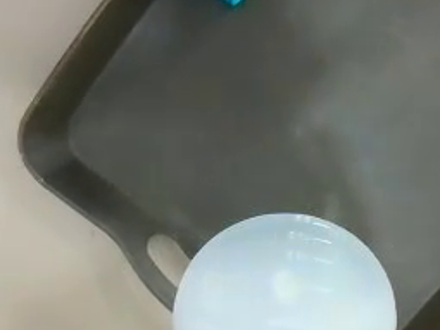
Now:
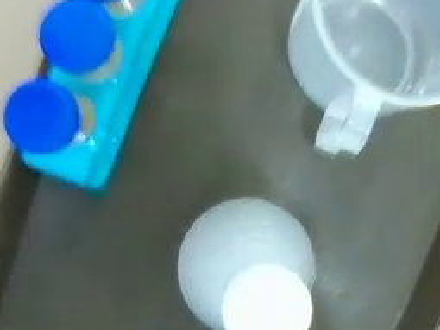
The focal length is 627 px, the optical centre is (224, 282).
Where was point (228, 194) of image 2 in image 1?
[359, 58]
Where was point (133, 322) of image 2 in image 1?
[220, 156]
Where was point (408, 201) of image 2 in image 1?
out of view
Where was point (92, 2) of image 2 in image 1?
out of view
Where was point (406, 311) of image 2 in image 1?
out of view
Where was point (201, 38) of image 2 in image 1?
out of view
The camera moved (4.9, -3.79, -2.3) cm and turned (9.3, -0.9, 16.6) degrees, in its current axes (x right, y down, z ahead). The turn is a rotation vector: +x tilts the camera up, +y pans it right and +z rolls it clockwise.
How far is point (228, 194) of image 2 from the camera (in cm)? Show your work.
Same point in image 1: (359, 58)
Lens distortion: too large to triangulate
Depth by eye ≈ 38.8 cm
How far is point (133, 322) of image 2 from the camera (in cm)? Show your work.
Same point in image 1: (220, 156)
Lens distortion: small
Corrected for the turn = (220, 156) rotated by (-9.3, 0.9, -16.6) degrees = (209, 263)
Shift in x = 209 − 133 = 76 px
Pixels from centre = 209 − 224 = -15 px
Depth = (focal length × move right − pixels from centre × move ahead) / shift = (627 × 4.9 − (-15) × (-2.3)) / 76 = (3072.3 − 34.5) / 76 = 3037.8 / 76 = 40.0 cm
